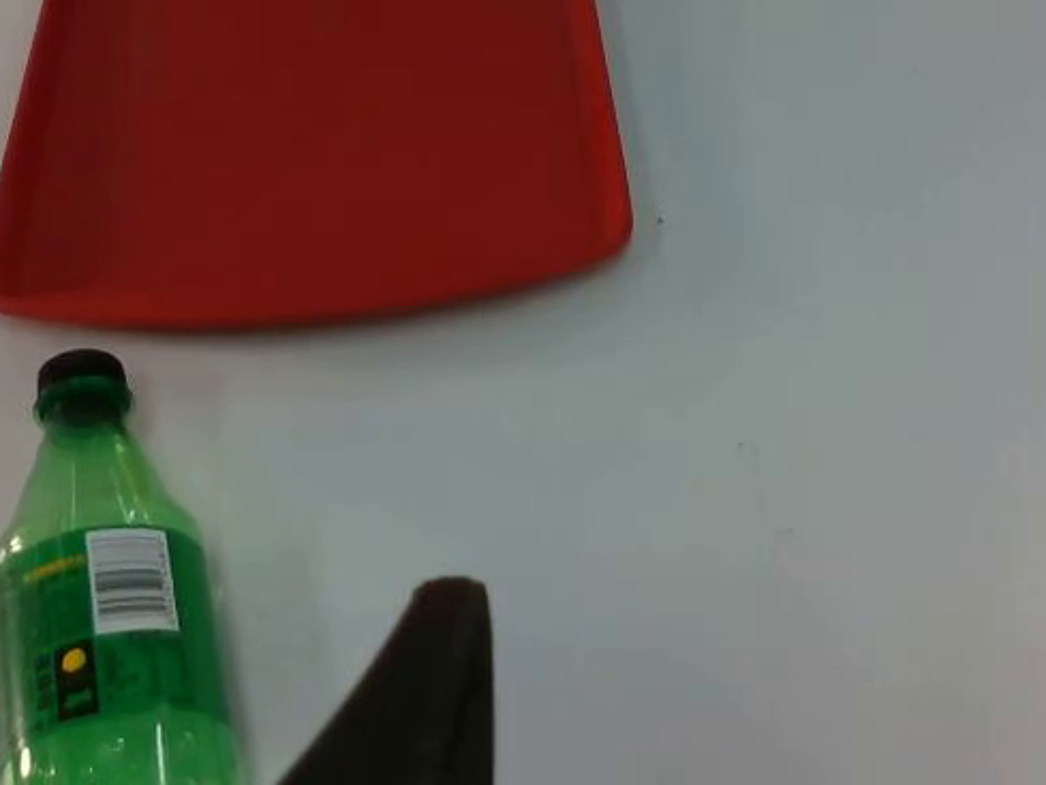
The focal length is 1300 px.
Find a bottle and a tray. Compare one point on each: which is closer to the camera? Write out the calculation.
Bottle: at (103, 617), depth: about 37.1 cm
Tray: at (317, 39), depth: about 61.5 cm
Comparison: 37.1 < 61.5
Closer to the camera: bottle
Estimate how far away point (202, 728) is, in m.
0.364
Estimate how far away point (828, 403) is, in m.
0.471
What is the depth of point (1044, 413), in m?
0.464
